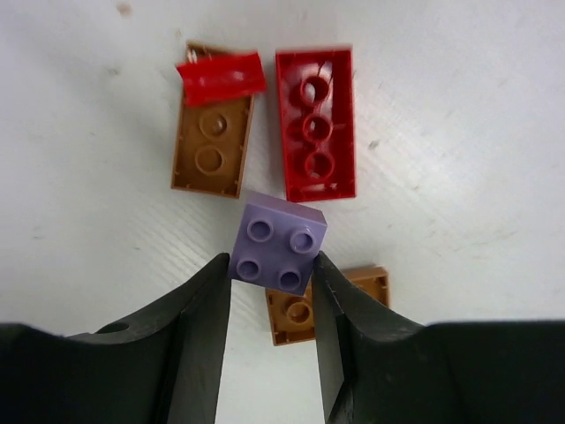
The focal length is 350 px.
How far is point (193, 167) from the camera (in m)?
0.160
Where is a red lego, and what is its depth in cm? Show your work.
Pixel: (314, 84)
Edge pixels: (313, 50), (320, 200)
Apparent span = √((320 − 313)² + (200 − 50)²) = 150 px
Physical span ≈ 6.2 cm
Depth = focal length × physical span ÷ apparent span = 350 × 6.2 ÷ 150 = 14.5 cm
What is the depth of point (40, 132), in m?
0.159
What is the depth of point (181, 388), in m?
0.075
